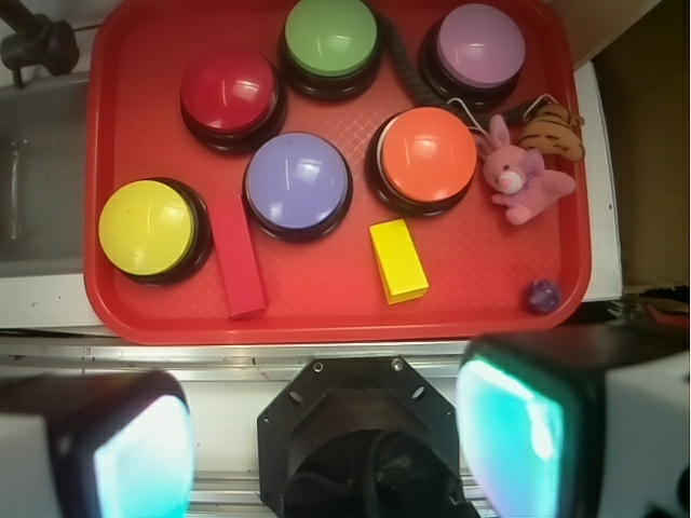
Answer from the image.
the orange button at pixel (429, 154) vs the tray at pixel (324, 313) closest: The orange button
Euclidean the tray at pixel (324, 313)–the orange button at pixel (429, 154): 15.7 centimeters
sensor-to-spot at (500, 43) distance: 27.4 centimeters
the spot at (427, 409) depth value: 28.8 centimeters
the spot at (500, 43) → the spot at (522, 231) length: 15.8 centimeters
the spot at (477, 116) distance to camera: 29.8 centimeters
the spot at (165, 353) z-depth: 31.3 centimeters
